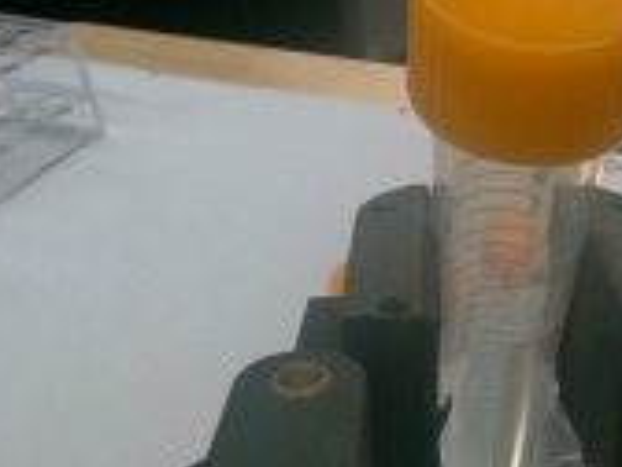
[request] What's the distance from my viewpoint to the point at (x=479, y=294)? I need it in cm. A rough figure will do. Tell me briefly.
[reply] The camera sees the point at (x=479, y=294) at a depth of 8 cm.
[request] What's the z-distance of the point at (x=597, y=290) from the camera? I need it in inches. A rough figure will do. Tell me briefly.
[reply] The point at (x=597, y=290) lies at roughly 3 in from the camera.
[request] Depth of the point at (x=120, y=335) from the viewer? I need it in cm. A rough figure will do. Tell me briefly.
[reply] The range from the camera to the point at (x=120, y=335) is 38 cm.
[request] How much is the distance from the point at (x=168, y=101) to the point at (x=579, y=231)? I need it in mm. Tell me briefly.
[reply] The distance of the point at (x=168, y=101) from the point at (x=579, y=231) is about 520 mm.
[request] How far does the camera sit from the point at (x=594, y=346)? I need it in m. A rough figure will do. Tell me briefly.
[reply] The estimated depth of the point at (x=594, y=346) from the camera is 0.08 m.
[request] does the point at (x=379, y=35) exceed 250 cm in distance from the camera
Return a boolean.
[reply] false
